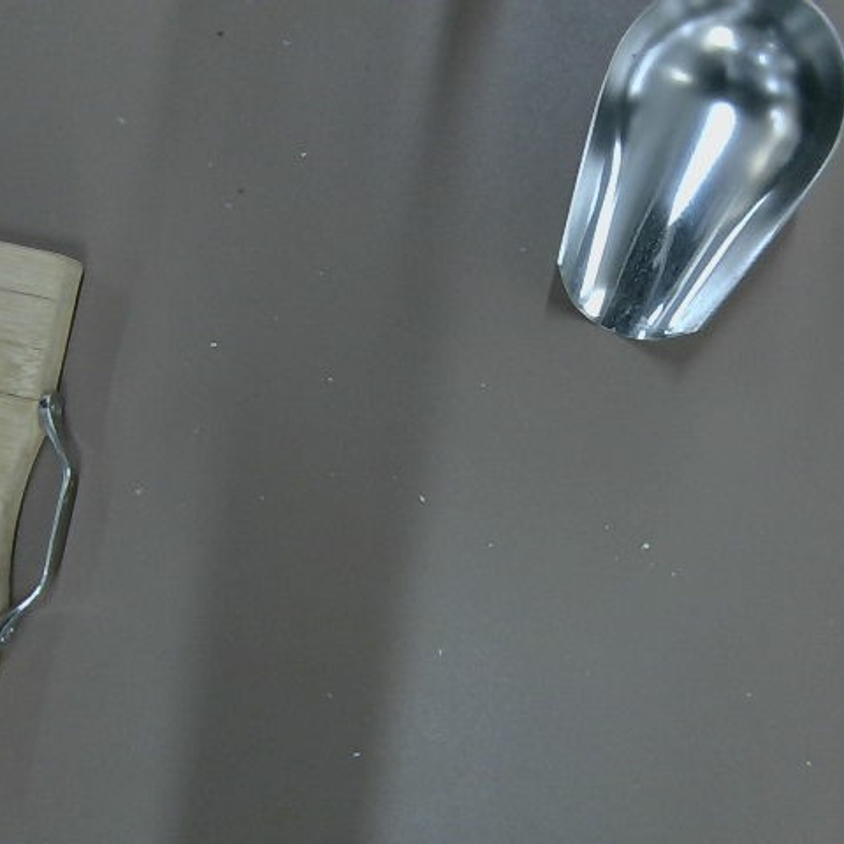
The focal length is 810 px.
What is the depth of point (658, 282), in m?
0.346
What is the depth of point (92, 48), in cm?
37.3
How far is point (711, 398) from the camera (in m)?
0.365
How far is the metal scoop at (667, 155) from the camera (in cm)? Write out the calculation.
Real span ≈ 9.1 cm
Edges: (590, 135), (804, 192)
Span in the image = √((804 - 590)² + (192 - 135)²) = 221 px
Distance from the camera = focal length × real span / span in the image = 810 × 9.1 / 221 = 33.4 cm
